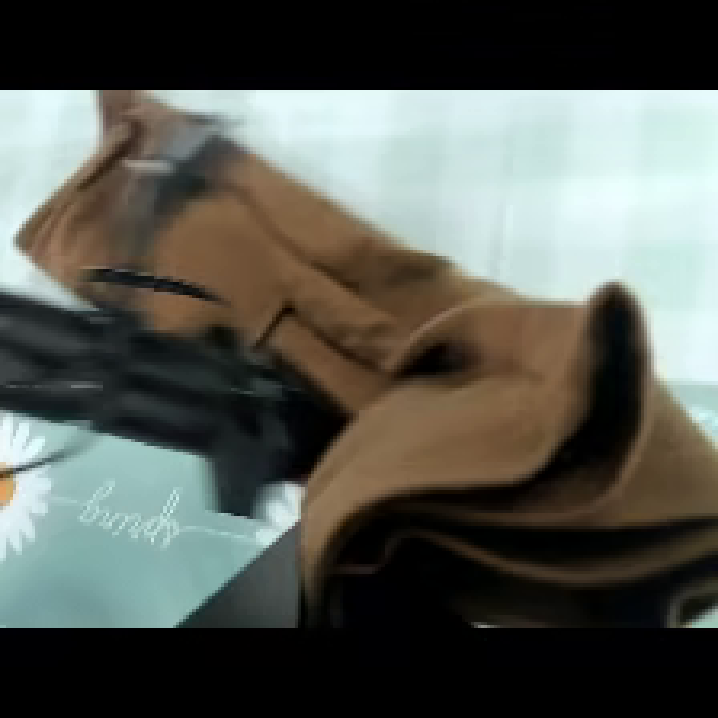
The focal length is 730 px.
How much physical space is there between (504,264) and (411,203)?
0.257 ft

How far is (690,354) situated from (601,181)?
0.381ft

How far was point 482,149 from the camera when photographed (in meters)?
0.474

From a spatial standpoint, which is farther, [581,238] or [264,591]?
[581,238]

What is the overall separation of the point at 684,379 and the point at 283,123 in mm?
329

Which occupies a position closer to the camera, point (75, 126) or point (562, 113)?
point (562, 113)

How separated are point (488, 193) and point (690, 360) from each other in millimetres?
159

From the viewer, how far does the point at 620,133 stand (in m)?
0.437

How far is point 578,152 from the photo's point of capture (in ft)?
1.464

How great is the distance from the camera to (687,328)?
0.407m

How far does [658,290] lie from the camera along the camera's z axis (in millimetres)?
416

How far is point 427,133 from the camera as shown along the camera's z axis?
1.614 feet

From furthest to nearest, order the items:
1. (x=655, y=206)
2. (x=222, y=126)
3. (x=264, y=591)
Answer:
1. (x=222, y=126)
2. (x=655, y=206)
3. (x=264, y=591)

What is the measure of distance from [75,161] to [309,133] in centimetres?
22.4

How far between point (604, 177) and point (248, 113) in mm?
268

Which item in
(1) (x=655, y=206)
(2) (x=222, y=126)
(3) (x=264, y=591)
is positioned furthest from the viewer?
(2) (x=222, y=126)

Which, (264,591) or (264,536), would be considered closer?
(264,591)

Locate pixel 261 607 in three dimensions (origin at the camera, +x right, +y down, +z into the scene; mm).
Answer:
(-9, 39, 138)

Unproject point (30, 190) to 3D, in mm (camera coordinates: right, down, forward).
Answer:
(-250, -185, 654)

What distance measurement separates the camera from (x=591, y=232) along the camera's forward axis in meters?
0.437

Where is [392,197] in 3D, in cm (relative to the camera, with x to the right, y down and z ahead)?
(5.5, -13.7, 49.7)

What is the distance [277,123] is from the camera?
548 millimetres

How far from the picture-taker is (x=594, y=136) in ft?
1.454
